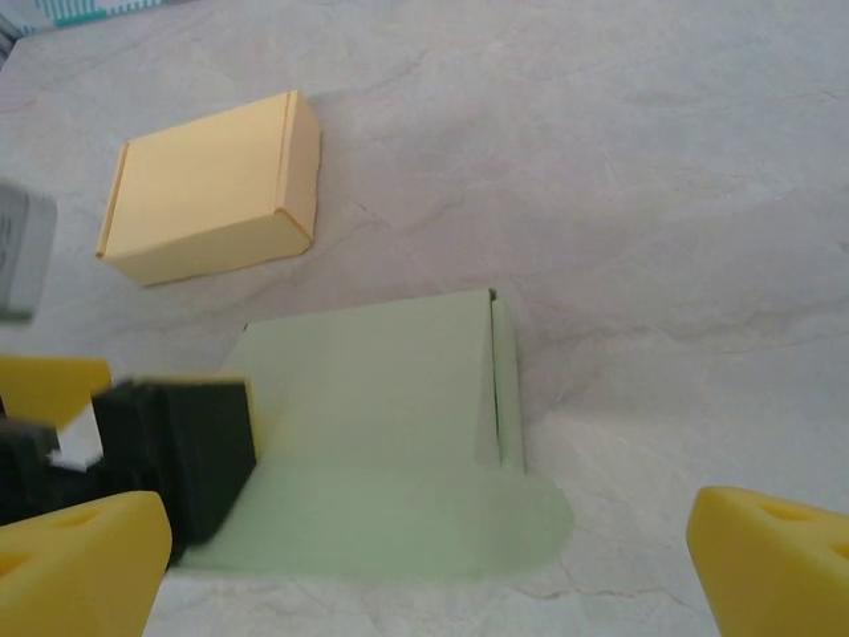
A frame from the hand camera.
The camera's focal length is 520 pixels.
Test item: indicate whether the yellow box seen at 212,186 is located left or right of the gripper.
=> left
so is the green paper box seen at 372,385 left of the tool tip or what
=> yes
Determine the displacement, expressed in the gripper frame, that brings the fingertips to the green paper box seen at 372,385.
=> left: 2.2 cm, down: 5.5 cm, forward: 12.6 cm
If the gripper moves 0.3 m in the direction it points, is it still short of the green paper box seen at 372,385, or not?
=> no
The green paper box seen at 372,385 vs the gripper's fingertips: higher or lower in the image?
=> higher
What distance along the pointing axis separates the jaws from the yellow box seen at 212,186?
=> 28.5 cm
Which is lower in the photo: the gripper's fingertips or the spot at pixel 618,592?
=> the spot at pixel 618,592
